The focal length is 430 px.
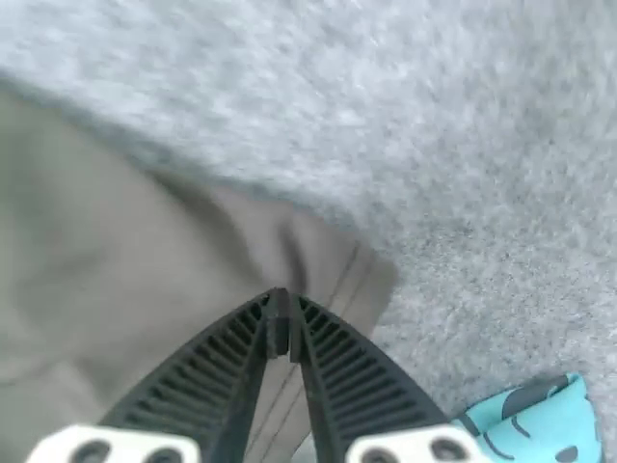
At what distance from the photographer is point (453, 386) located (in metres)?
0.194

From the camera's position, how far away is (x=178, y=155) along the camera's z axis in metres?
0.160

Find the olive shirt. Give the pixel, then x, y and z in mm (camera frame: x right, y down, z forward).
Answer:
(116, 252), at (-75, 7, 162)

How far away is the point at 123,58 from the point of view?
151mm

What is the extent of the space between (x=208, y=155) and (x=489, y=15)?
115 mm

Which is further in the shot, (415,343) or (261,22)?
(415,343)

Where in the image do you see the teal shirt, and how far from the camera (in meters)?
(526,424), 0.182 meters

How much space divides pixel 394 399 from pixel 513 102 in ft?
0.424

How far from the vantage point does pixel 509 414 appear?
189 millimetres

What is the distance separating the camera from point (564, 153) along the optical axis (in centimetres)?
17.4

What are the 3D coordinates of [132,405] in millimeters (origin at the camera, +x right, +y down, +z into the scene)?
(-35, 33, 83)

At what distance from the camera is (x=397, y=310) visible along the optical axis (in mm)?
183

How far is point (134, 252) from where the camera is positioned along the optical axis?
16.3 cm

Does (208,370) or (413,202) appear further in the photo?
(413,202)

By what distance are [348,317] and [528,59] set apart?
12.2 cm

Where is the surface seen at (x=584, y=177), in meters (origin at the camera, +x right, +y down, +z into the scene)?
(0.108, -0.022, 0.177)

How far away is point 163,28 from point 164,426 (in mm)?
130

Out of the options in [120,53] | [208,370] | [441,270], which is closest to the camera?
[208,370]

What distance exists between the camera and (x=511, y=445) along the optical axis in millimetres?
180
